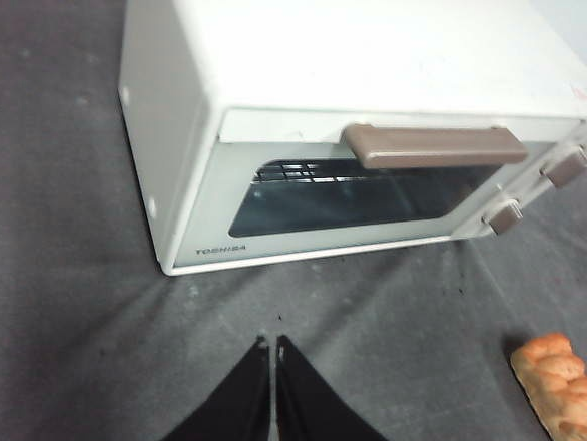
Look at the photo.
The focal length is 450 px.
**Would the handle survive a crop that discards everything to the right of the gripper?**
No

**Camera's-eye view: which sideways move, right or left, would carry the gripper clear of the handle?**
Left

